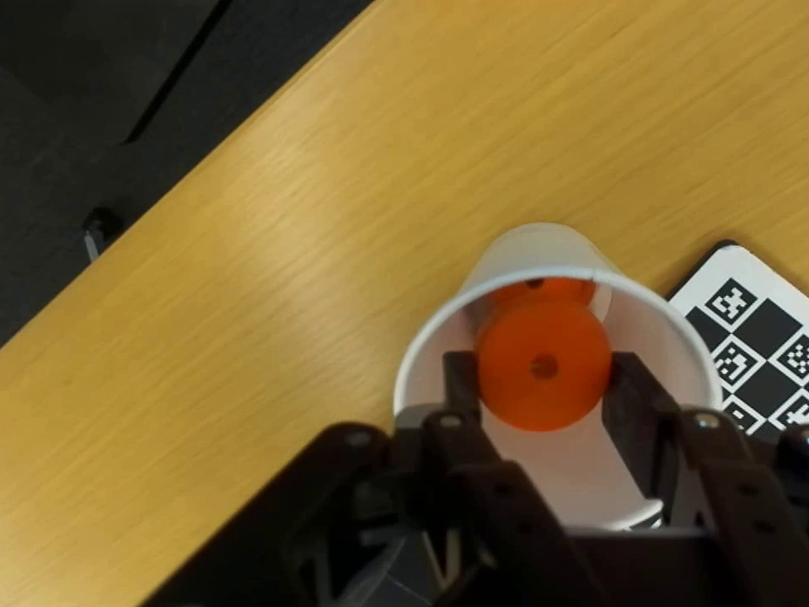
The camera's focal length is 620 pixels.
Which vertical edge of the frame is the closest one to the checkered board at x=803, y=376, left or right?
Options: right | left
right
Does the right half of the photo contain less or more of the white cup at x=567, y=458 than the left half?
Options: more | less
more
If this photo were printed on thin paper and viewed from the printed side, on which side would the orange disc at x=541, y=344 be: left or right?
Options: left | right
right
